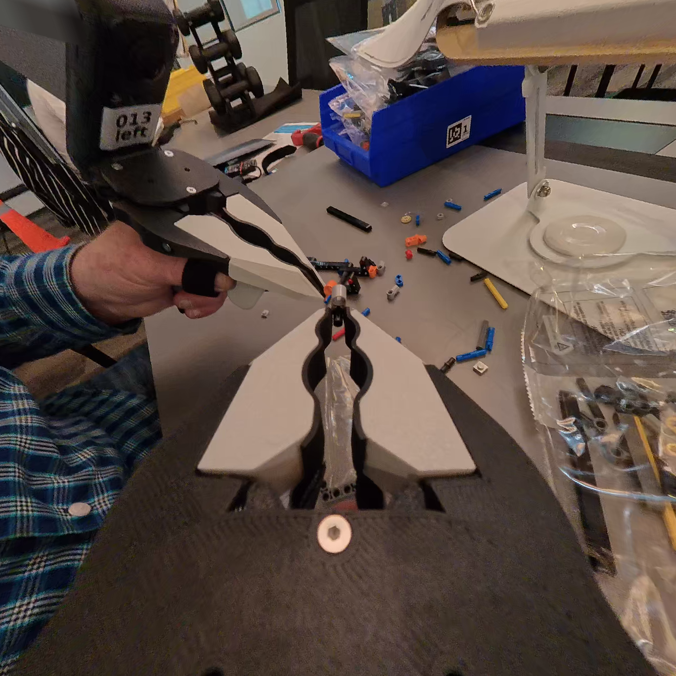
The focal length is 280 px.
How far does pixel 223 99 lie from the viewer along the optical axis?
919 mm

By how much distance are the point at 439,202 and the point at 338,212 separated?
143 millimetres

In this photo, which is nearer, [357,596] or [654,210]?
[357,596]

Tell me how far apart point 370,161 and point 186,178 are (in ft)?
0.967

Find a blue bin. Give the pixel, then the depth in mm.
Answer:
(420, 124), 396 mm

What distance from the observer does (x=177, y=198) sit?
0.182 m

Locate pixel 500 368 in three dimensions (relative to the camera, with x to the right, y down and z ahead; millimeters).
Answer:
(130, 25, 228)

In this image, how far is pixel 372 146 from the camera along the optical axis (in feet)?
1.281

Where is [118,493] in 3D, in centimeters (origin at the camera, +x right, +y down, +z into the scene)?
(-15.9, 11.3, 20.6)

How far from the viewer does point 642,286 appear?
0.232 metres

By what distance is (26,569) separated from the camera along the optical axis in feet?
0.488

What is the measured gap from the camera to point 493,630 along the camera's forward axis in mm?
40

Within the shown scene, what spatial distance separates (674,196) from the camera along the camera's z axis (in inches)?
11.27

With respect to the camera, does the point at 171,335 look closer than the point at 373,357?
No

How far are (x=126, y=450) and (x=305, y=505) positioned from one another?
18.9 cm

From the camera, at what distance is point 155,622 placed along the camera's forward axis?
0.040 metres

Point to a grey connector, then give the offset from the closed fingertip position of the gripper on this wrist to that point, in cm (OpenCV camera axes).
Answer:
(338, 293), offset (0.0, -0.7, -1.3)

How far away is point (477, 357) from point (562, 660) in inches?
8.71

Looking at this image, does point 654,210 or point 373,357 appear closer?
point 373,357
